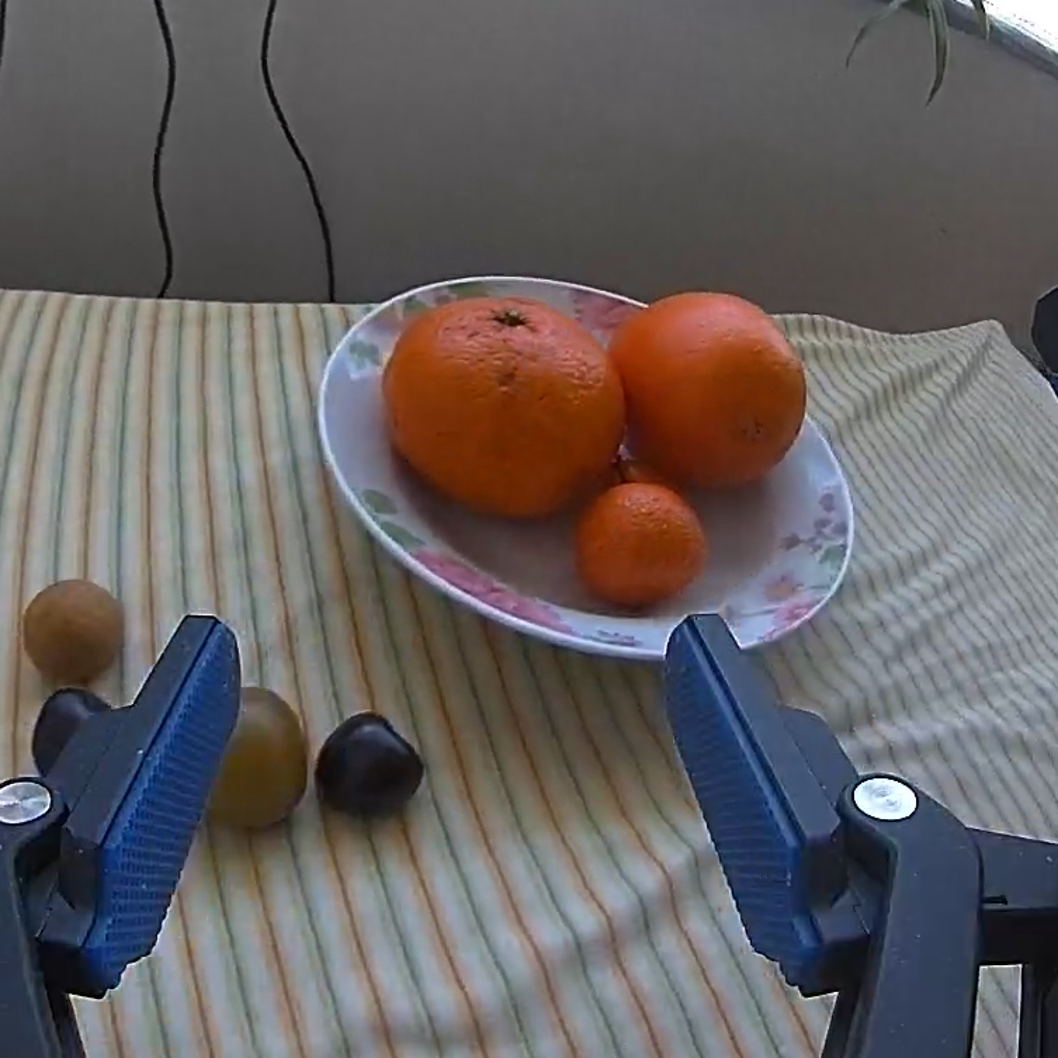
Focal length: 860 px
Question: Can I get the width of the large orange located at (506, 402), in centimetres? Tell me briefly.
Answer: About 7.0 cm across.

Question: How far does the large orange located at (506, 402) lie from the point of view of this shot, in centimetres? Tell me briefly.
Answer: 23.5 cm from the camera.

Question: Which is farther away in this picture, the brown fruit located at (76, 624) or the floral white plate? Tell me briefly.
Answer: The floral white plate, I'd say.

